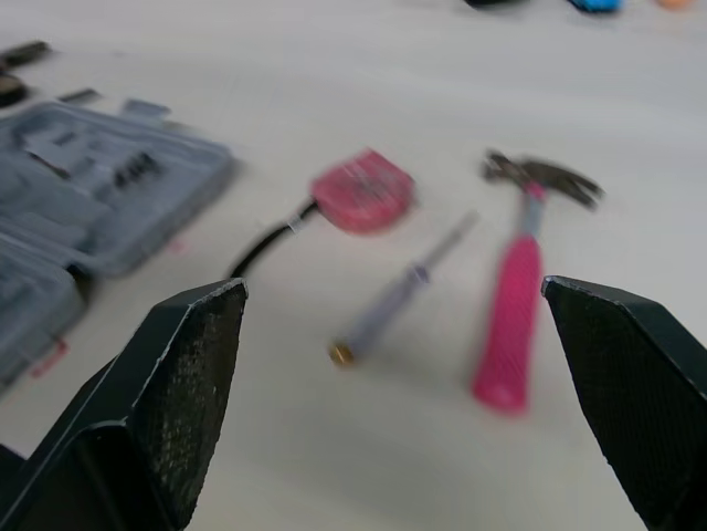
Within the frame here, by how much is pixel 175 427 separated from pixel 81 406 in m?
0.013

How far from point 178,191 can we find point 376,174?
0.133 meters

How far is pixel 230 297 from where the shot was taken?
0.302ft

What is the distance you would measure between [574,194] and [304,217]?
174 millimetres

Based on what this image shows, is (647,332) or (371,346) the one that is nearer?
(647,332)

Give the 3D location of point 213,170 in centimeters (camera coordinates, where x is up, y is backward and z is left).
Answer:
(6.5, -28.7, 9.4)

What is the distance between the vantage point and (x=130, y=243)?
0.238m

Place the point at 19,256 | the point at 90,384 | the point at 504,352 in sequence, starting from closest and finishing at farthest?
1. the point at 90,384
2. the point at 504,352
3. the point at 19,256

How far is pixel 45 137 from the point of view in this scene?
1.104ft

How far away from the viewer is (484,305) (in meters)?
0.230

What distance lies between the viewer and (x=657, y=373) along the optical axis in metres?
0.065

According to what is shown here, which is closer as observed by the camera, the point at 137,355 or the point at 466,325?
the point at 137,355

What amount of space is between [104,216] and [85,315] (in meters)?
0.075

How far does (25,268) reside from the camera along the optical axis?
236 mm

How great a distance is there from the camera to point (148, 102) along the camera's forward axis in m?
0.403

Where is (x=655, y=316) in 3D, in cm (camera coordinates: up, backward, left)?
(-0.8, -7.2, -5.0)

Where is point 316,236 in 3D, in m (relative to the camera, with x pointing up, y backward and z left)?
(0.021, -0.273, 0.024)

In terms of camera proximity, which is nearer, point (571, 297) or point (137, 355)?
point (137, 355)

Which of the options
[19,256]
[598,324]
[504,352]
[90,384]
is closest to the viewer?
[90,384]

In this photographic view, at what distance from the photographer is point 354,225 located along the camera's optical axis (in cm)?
25.5

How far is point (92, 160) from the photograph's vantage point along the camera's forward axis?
31.6 centimetres

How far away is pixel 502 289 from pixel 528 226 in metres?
0.060

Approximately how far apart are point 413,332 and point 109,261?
0.540ft
